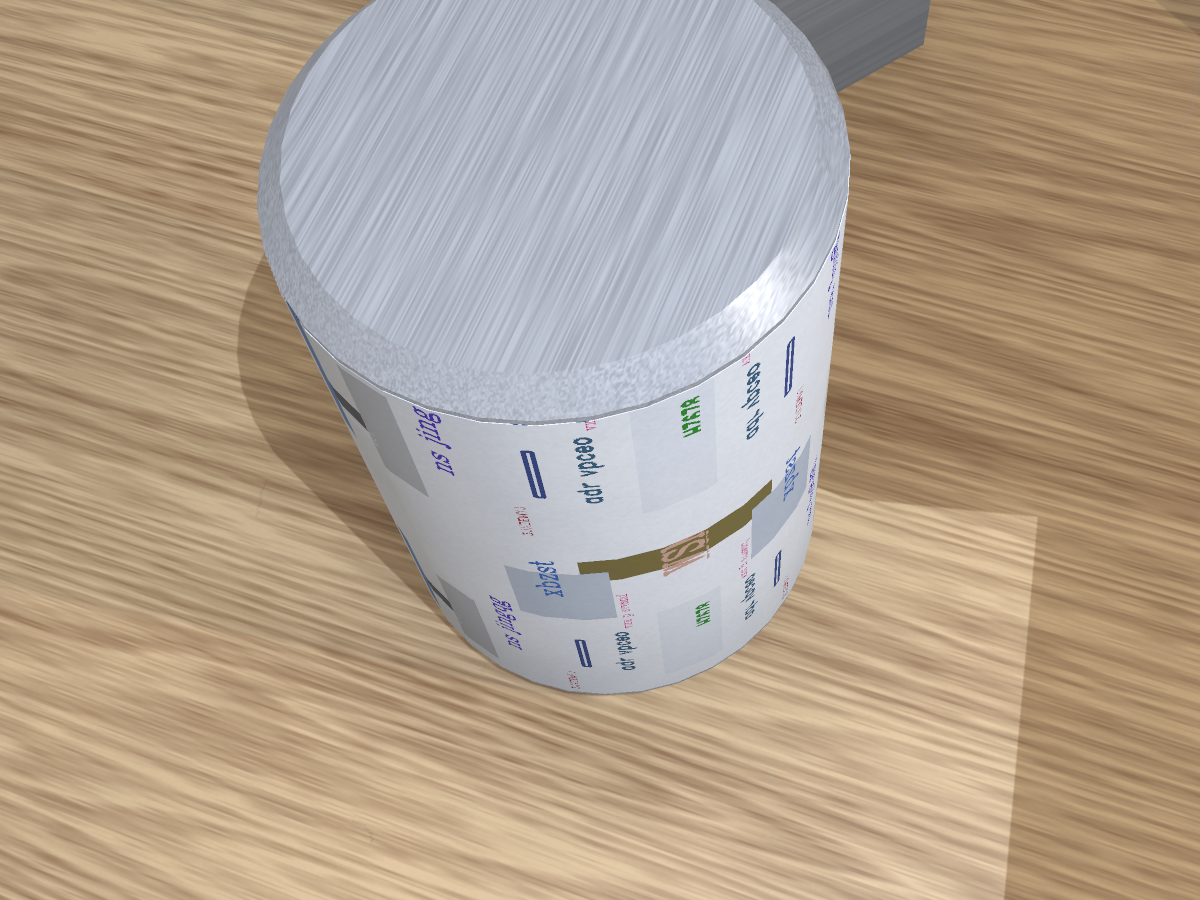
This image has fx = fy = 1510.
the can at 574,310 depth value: 17.3 cm
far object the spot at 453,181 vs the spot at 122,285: the spot at 122,285
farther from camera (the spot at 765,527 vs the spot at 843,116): the spot at 765,527
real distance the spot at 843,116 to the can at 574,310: 4.4 cm
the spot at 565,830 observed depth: 25.6 cm
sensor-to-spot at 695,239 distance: 17.6 cm
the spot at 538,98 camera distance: 18.7 cm
